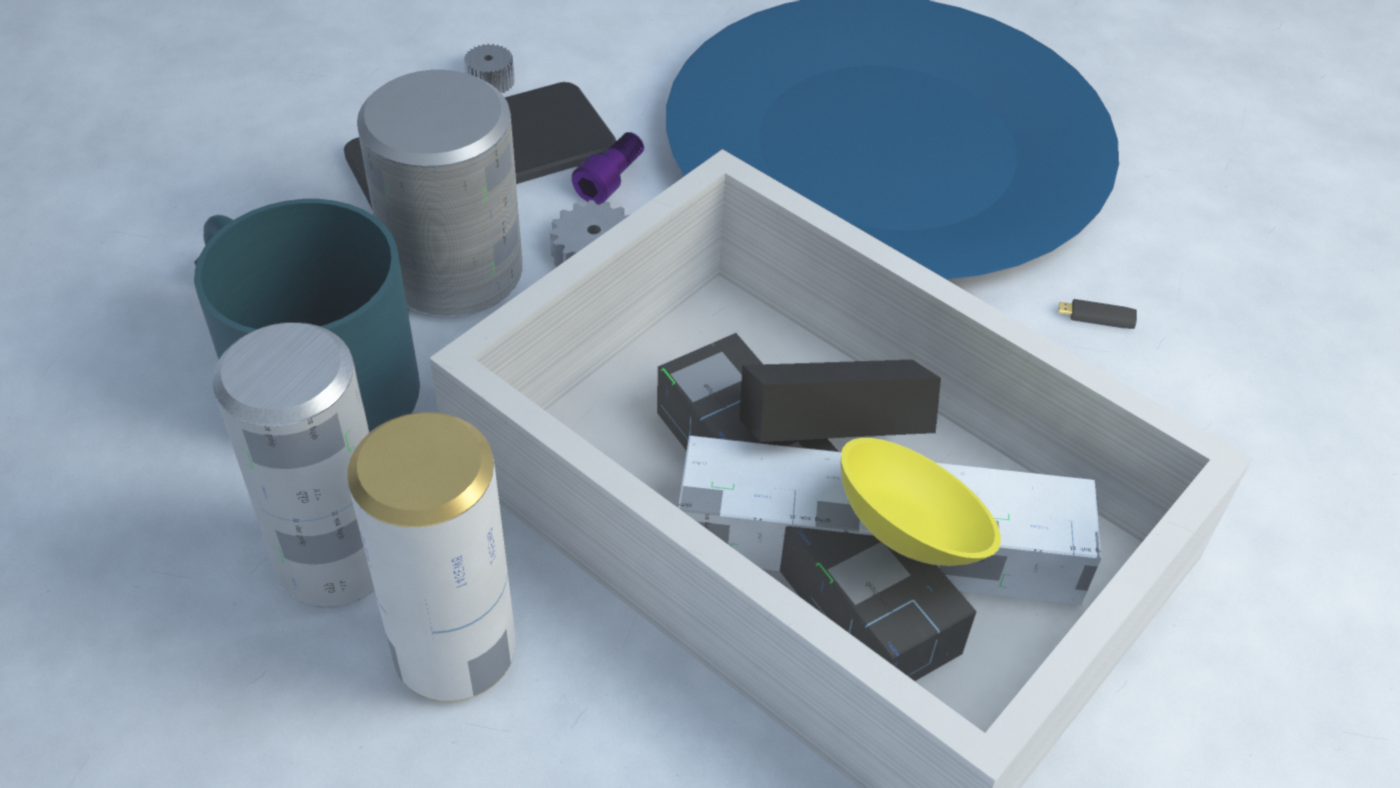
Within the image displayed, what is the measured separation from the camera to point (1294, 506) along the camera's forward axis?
0.685 m

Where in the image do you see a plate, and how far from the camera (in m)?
[905, 126], 0.862 m

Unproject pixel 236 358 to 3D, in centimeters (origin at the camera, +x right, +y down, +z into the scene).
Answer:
(-17.9, -1.4, 54.5)

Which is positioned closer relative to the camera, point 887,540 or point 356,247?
point 887,540

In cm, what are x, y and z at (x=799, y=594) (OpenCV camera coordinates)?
(4.5, 9.0, 63.6)

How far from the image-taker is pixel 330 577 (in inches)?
23.92

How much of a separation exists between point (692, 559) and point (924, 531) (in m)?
0.107

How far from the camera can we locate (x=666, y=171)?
0.833 m

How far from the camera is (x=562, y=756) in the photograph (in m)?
0.586

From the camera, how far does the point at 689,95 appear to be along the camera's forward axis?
0.854 m

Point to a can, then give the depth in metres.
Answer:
(445, 188), 0.679 metres

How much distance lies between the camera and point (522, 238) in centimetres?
79.1

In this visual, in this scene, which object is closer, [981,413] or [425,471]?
[425,471]

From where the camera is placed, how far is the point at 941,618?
1.936 feet

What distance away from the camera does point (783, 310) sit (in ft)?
2.465

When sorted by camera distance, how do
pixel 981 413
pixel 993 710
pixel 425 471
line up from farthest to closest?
1. pixel 981 413
2. pixel 993 710
3. pixel 425 471

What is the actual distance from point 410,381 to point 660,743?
8.74 inches

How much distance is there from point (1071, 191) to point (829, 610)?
1.078 ft

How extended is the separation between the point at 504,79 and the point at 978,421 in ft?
1.226
